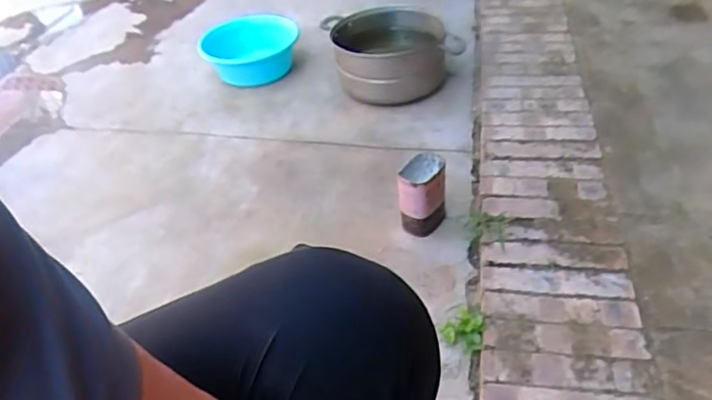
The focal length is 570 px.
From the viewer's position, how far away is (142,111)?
151.2 centimetres

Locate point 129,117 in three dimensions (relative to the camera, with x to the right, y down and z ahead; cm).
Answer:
(-60.1, -21.9, 150.4)

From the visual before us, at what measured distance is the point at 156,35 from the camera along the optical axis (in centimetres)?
179.0

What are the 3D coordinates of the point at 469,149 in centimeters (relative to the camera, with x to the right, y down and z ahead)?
(25.7, -11.5, 128.7)

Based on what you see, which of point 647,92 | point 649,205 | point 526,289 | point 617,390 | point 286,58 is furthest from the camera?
point 286,58

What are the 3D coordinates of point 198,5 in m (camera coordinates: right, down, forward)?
(-0.525, -0.649, 1.892)

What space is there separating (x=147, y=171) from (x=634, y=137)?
105.3 centimetres

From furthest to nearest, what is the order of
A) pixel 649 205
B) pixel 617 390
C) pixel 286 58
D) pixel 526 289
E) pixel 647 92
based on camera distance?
pixel 286 58, pixel 647 92, pixel 649 205, pixel 526 289, pixel 617 390

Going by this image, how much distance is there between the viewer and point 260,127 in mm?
1422

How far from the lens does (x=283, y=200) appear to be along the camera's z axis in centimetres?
118.0

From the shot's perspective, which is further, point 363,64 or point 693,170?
point 363,64

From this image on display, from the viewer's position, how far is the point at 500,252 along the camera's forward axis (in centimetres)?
96.7

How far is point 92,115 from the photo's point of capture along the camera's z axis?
1506mm

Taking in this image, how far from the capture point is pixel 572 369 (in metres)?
0.80

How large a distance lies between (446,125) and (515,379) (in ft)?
2.33

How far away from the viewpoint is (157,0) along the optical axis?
1980 mm

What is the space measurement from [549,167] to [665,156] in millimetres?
235

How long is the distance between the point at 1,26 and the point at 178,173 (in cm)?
113.6

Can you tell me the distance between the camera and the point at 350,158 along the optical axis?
50.64 inches

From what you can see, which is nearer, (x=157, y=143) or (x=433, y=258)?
(x=433, y=258)

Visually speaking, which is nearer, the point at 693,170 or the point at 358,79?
the point at 693,170

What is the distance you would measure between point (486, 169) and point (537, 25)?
650mm

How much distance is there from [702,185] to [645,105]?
29.8 centimetres
